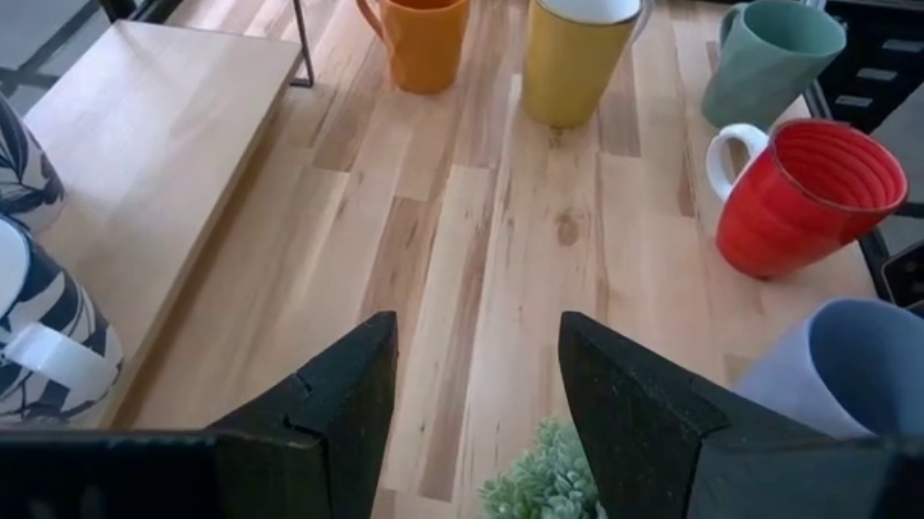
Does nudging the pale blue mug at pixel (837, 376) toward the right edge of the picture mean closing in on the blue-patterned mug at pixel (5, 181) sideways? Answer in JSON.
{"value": "no"}
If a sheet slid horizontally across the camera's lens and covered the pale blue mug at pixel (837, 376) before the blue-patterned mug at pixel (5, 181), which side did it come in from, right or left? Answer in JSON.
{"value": "right"}
